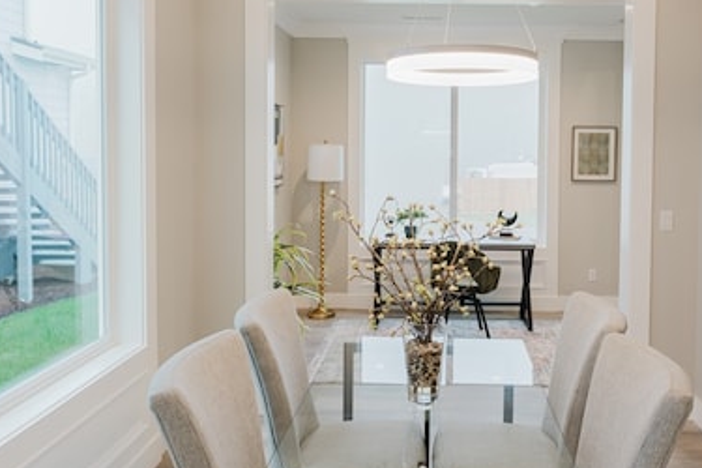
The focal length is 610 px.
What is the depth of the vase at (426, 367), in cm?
208.6
